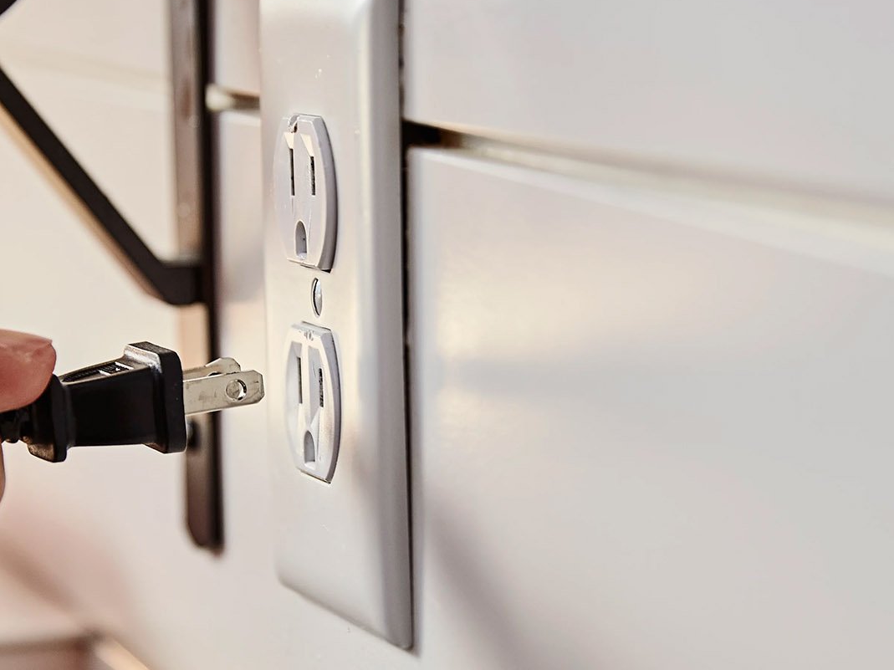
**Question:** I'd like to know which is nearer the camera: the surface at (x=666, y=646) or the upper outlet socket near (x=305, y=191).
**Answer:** the surface at (x=666, y=646)

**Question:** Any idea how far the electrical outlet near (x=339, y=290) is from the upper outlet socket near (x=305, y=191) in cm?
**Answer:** about 2.0 centimeters

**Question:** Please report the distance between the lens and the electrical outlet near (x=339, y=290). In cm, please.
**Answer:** about 40.7 centimeters

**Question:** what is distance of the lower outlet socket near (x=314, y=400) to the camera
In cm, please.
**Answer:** about 41.9 centimeters

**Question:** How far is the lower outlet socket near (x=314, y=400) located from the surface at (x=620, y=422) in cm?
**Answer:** about 8.1 centimeters

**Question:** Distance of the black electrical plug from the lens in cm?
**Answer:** about 38.5 centimeters

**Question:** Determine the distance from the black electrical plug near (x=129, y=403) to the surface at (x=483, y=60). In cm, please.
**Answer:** about 8.2 centimeters

